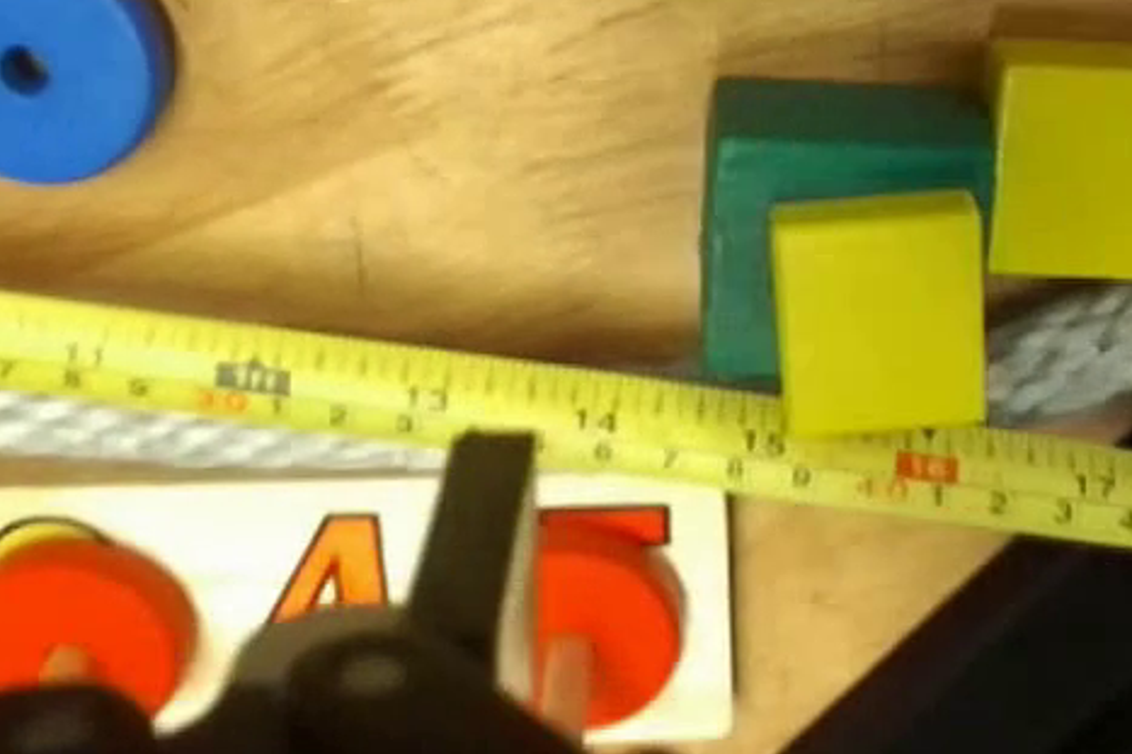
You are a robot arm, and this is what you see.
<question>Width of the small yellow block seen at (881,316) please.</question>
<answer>around 2.8 cm</answer>
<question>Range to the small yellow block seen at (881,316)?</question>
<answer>around 24.1 cm</answer>
